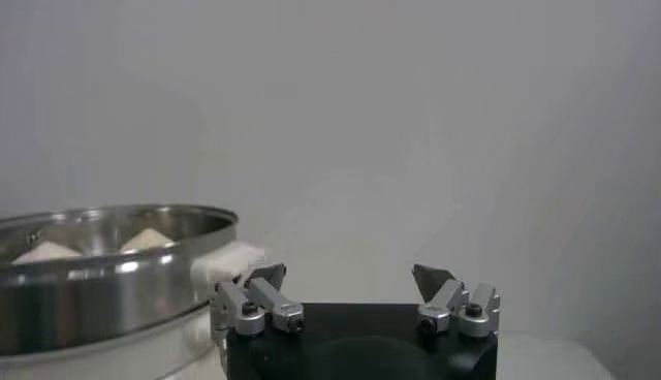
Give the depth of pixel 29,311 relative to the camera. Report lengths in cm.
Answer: approximately 25cm
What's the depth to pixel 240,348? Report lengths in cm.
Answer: approximately 13cm
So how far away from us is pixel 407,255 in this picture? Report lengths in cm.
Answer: approximately 59cm
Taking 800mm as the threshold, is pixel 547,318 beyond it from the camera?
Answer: no
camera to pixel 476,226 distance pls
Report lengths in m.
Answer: approximately 0.56m
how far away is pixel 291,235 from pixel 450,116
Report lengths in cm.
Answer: approximately 35cm
